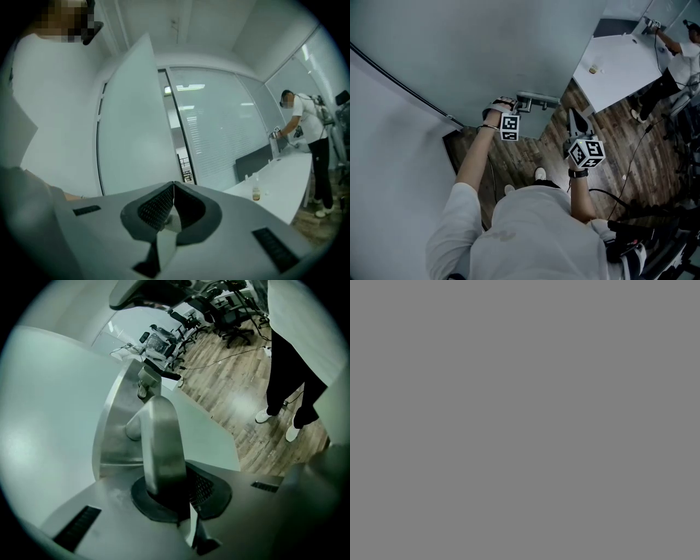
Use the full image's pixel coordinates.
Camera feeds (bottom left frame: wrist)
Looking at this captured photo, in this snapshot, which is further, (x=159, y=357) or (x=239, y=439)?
(x=159, y=357)

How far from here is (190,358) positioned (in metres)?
1.870

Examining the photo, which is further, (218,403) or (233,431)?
(218,403)

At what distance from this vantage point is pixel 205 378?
4.481 ft

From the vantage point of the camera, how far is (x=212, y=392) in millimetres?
1186

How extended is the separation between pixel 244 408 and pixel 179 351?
2378mm

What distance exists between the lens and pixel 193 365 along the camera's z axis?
1.708 m

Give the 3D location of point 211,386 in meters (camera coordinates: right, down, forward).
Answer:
(0.570, -0.541, 1.226)

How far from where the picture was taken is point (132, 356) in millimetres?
1122

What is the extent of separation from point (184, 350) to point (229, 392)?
2147 millimetres

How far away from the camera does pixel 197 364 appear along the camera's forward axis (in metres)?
1.612

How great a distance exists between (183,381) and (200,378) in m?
0.461

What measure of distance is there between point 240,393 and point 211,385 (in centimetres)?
49.3

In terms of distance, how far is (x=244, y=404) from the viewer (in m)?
0.832

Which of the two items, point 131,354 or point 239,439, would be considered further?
point 131,354

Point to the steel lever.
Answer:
[161,444]

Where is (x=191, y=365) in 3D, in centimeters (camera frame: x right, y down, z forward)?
(34.3, -127.5, 174.8)

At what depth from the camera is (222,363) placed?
118.0cm
